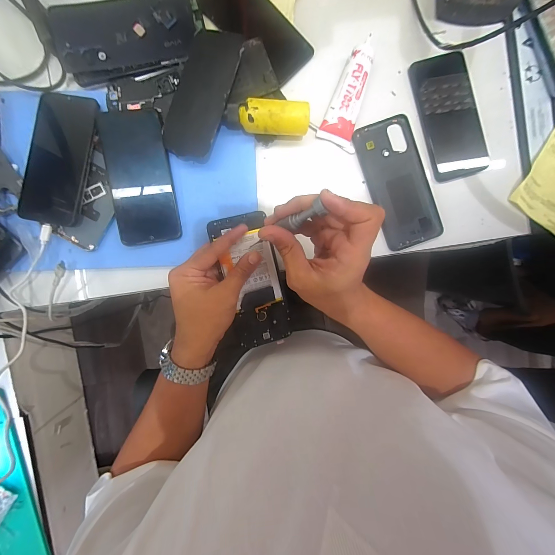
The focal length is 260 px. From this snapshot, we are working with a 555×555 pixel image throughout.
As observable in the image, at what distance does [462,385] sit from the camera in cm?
32.7

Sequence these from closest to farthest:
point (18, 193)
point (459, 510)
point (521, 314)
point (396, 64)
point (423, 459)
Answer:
point (459, 510), point (423, 459), point (18, 193), point (396, 64), point (521, 314)

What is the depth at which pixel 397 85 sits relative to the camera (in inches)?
14.07

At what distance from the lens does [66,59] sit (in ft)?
1.04

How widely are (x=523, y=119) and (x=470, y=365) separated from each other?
1.142 feet

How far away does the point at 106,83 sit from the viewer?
33.1 centimetres

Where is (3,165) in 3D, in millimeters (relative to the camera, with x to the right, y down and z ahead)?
(-322, -131, 310)

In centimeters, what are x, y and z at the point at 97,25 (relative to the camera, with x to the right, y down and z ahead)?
(-21.6, -30.3, 31.9)

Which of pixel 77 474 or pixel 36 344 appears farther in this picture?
pixel 77 474

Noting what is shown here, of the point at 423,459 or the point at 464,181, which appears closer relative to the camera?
the point at 423,459

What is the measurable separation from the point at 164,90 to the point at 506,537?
51.5cm

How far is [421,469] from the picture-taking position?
7.70 inches

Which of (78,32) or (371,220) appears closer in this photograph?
(371,220)

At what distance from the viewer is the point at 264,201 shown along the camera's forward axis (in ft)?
1.16

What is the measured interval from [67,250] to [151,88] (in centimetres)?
22.8

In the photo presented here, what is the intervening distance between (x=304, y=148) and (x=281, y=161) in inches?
1.39

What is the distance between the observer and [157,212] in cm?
32.6

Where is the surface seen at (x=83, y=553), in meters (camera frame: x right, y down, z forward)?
(-0.166, 0.236, 0.223)

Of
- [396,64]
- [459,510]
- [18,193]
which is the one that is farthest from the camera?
[396,64]

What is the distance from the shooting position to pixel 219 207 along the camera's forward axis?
33.9cm

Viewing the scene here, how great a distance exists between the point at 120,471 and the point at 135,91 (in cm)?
46.9

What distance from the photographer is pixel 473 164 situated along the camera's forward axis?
0.36m

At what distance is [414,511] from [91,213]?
0.43m
